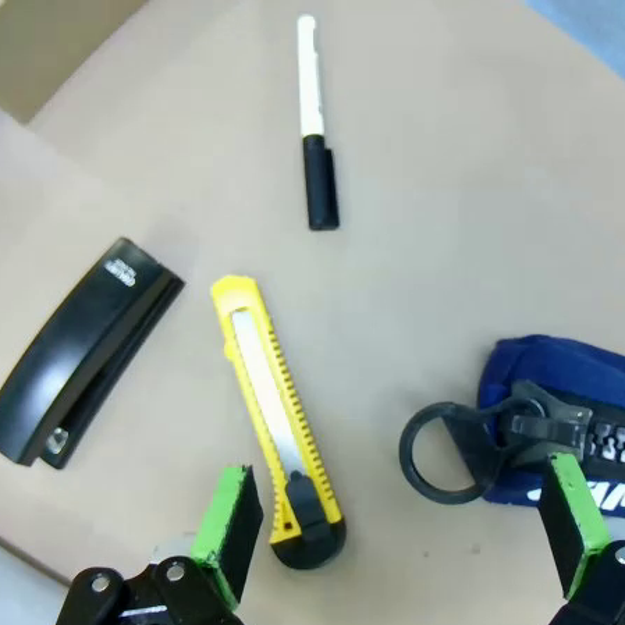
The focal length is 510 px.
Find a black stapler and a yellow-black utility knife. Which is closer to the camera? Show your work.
Black stapler: at (49, 400), depth ≈ 18.6 cm
Yellow-black utility knife: at (308, 535), depth ≈ 22.8 cm
Depths: 18.6 < 22.8
Answer: black stapler
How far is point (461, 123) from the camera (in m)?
0.27
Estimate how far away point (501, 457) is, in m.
0.19
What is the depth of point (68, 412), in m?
0.22
